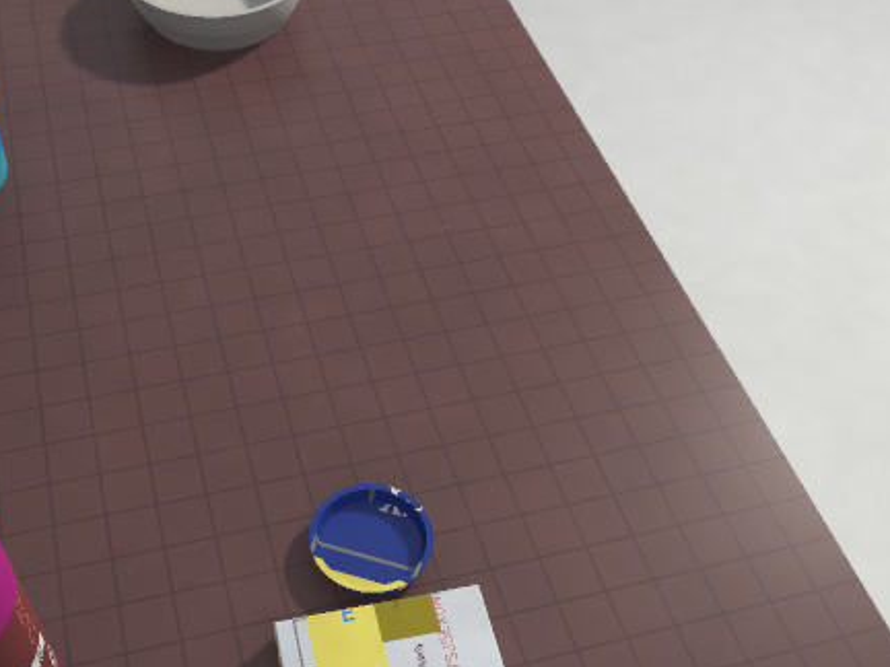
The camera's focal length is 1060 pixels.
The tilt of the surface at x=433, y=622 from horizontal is 0 deg.
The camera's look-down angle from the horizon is 49 deg.
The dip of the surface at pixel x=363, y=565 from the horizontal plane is 0 deg.
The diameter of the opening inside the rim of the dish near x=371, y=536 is 2 in.
